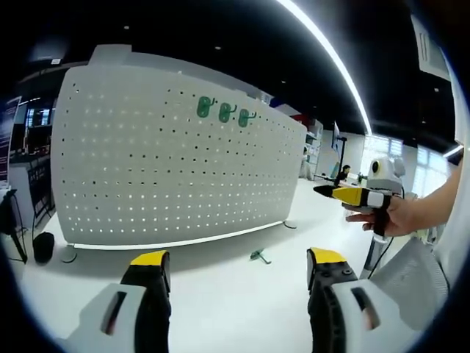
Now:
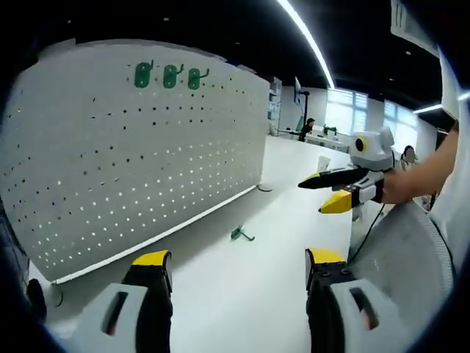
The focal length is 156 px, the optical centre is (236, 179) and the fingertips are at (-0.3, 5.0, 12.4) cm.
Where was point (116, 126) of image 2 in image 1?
[165, 141]
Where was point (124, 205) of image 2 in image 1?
[155, 206]
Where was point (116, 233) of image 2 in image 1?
[140, 227]
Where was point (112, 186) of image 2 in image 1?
[149, 187]
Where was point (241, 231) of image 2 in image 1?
[260, 254]
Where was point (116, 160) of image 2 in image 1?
[158, 168]
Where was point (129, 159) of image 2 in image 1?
[170, 170]
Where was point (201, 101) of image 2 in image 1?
[247, 138]
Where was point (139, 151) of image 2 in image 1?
[182, 167]
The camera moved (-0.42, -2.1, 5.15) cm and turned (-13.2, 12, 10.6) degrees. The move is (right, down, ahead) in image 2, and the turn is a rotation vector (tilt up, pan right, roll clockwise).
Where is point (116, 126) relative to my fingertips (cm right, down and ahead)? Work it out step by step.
Same point in image 1: (165, 141)
Lens distortion: too large to triangulate
Depth by eye: about 16.9 cm
Right of the camera: about -17.8 cm
Down from the camera: about -7.8 cm
Offset = (right, down, depth) - fingertips = (-17.8, -7.8, 16.9) - (-0.3, 5.0, 12.4) = (-17.5, -12.8, 4.5) cm
Between the fingers? no
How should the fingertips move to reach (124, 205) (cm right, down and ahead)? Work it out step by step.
Same point in image 1: (155, 206)
Lens distortion: too large to triangulate
Depth by eye: about 21.2 cm
Right of the camera: about -19.1 cm
Down from the camera: about 4.4 cm
Offset = (right, down, depth) - fingertips = (-19.1, 4.4, 21.2) - (-0.3, 5.0, 12.4) = (-18.8, -0.6, 8.8) cm
Between the fingers? no
